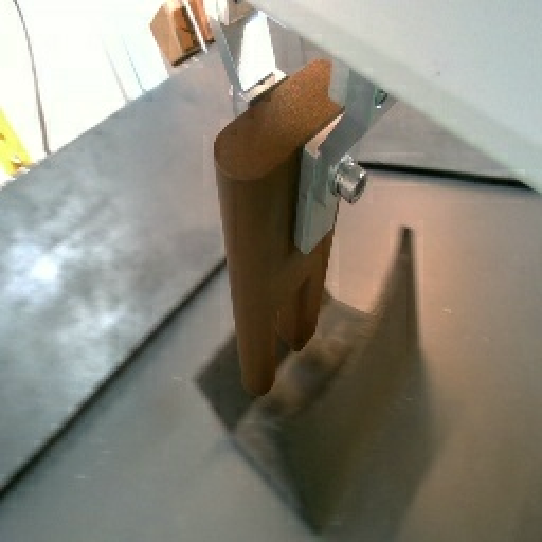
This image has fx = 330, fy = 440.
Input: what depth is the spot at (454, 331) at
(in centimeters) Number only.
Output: 23.0
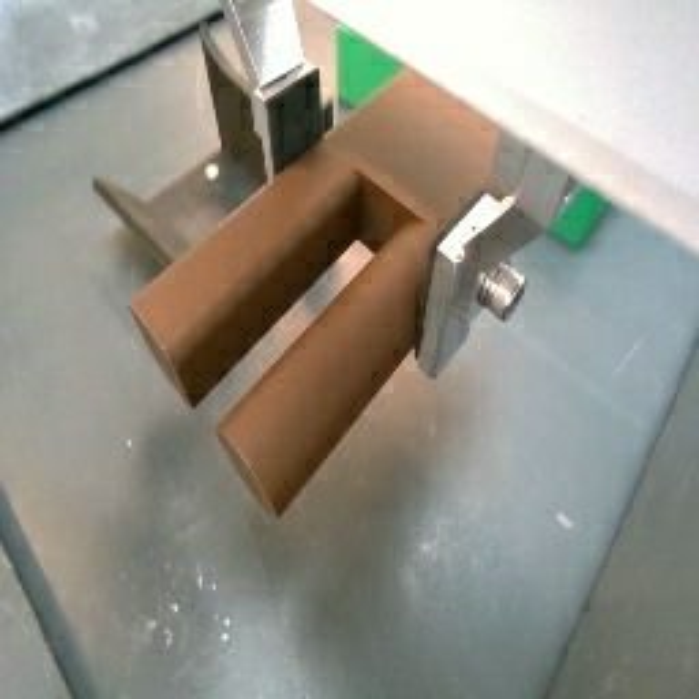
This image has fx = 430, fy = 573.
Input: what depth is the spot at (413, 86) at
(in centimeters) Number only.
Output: 16.6
